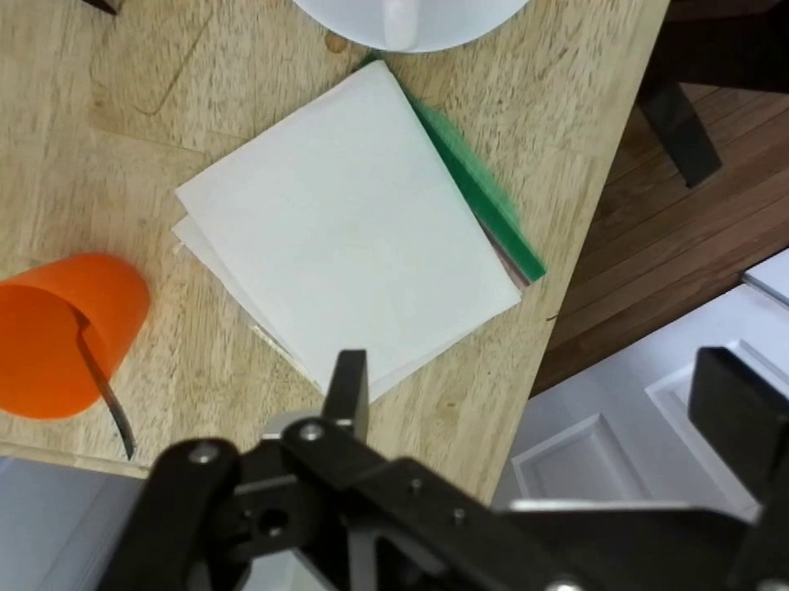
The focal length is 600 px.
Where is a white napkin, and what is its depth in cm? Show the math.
Position in the image: (354, 222)
Edges: (268, 129), (421, 366)
Apparent span = √((421 − 268)² + (366 − 129)²) = 282 px
True span ≈ 17.5 cm
Depth = focal length × true span ÷ apparent span = 600 × 17.5 ÷ 282 = 37.2 cm
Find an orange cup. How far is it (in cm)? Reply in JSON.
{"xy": [51, 332], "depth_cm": 30.9}
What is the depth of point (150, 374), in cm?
39.6
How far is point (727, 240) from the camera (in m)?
1.416
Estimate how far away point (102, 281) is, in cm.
32.5
